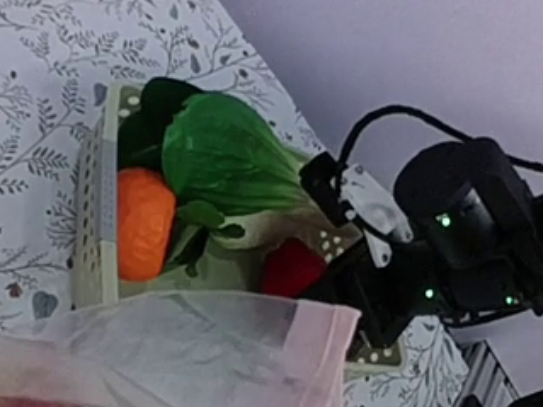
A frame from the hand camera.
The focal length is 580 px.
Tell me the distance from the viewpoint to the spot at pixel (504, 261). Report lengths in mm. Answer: 337
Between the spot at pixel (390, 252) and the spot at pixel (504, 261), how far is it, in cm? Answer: 9.9
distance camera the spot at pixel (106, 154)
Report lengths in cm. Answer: 38.5
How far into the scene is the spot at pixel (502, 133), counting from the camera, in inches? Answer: 26.4
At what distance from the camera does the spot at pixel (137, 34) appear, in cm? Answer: 60.3
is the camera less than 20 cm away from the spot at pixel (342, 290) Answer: no
